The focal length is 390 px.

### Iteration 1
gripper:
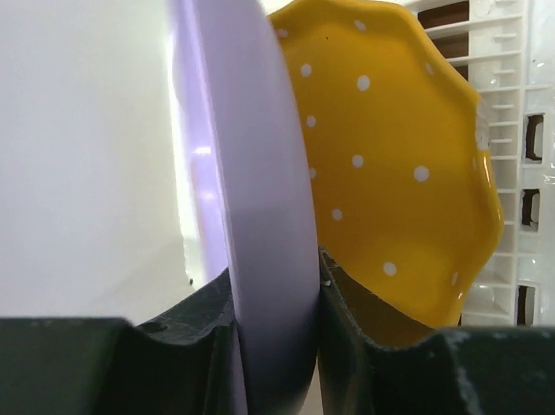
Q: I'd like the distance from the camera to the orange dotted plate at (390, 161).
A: 191 millimeters.
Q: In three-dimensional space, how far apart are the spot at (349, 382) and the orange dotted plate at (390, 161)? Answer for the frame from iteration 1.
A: 145 millimeters.

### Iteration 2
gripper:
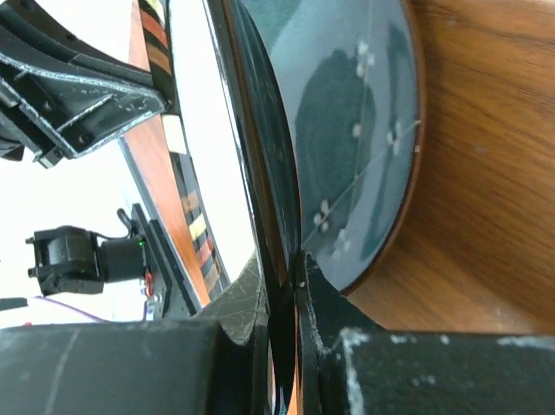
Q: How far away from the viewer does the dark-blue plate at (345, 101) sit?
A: 205 millimeters.
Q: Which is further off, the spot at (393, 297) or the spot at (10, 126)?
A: The spot at (10, 126).
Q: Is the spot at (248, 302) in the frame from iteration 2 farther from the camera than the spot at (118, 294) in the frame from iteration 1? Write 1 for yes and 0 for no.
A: 0
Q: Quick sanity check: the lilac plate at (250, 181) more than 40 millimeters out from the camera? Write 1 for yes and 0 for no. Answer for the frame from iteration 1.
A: 1
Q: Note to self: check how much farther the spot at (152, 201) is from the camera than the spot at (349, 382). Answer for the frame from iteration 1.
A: 252 millimeters.
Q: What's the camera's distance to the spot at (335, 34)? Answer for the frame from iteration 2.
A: 203 millimeters.
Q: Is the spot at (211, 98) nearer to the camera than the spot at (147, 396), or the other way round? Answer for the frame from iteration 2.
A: The spot at (147, 396).
